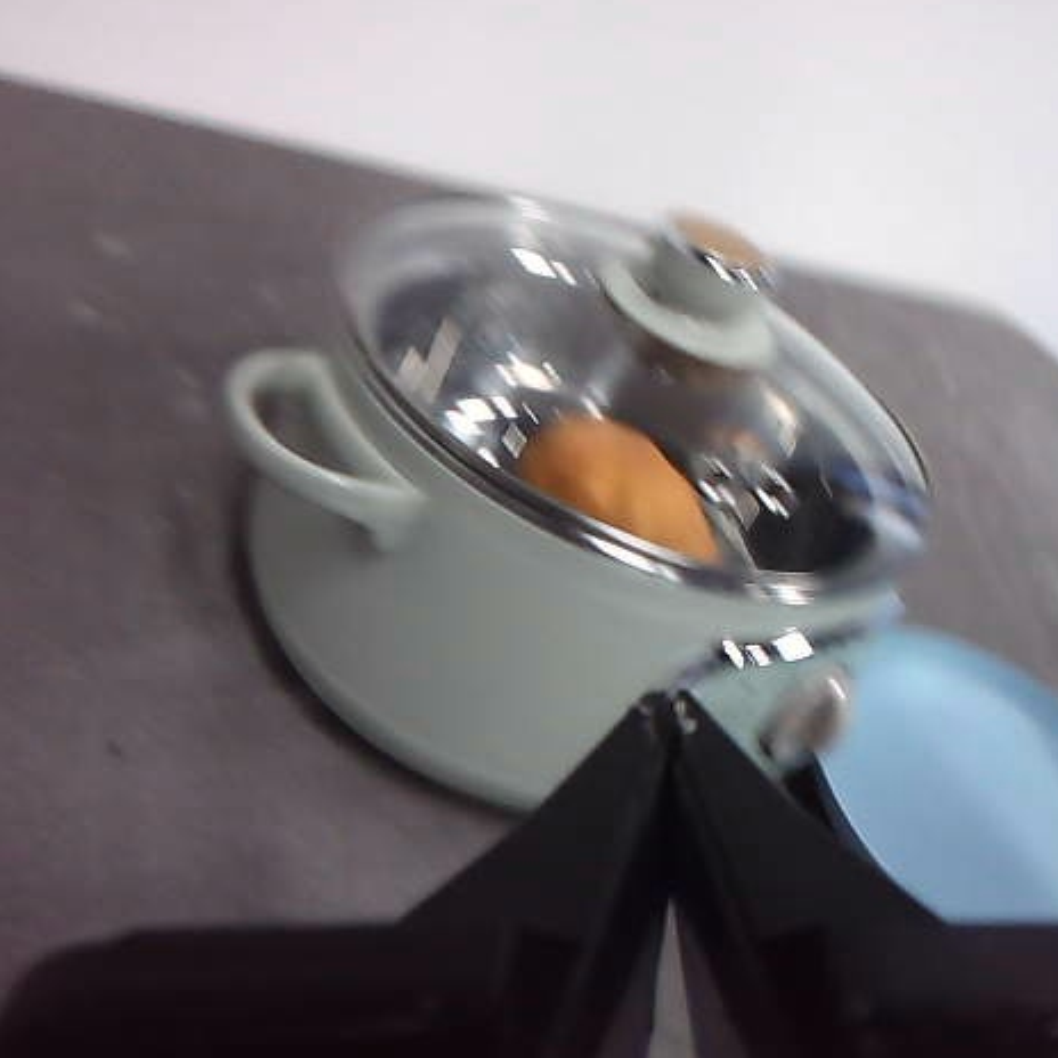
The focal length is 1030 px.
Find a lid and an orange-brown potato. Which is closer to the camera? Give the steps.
Lid: pixel (571, 391), depth ~ 44.3 cm
Orange-brown potato: pixel (600, 468), depth ~ 39.2 cm
Depths: 39.2 < 44.3
Closer to the camera: orange-brown potato
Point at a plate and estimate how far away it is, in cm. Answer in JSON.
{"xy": [977, 787], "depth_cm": 48.5}
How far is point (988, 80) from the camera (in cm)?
100.7
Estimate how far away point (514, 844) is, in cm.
9.2
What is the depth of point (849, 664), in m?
0.334
